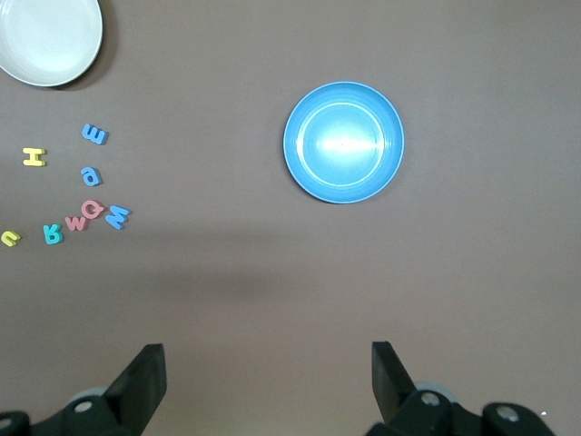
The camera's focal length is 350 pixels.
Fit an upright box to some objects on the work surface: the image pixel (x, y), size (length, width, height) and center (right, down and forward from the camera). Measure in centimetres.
- blue plate: [343, 142]; [19.5, 19.2, 1.8]; [8.9, -12.4, 58.9] cm

